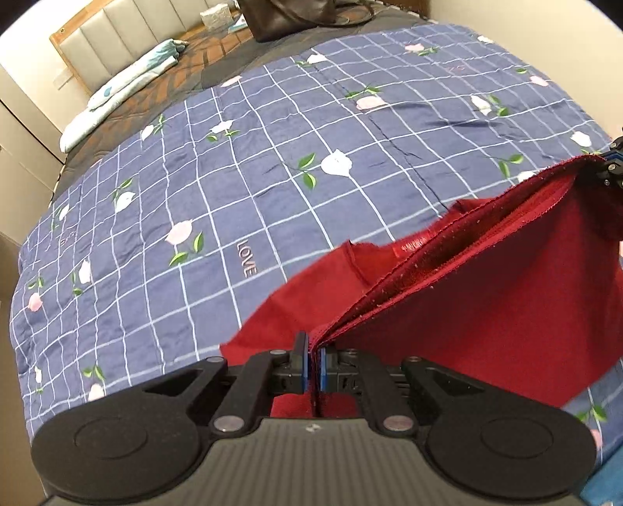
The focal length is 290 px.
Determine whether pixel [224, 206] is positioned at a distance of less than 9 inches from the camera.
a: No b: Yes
a
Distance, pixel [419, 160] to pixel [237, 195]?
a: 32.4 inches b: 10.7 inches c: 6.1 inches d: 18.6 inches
b
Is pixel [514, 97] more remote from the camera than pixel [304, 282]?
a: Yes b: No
a
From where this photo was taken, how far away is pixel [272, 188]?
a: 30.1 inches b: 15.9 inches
b
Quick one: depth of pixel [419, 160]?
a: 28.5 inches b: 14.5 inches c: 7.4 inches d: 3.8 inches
b
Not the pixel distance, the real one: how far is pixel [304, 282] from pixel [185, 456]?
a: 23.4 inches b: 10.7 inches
b
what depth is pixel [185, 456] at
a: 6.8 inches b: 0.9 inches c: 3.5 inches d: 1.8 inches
d
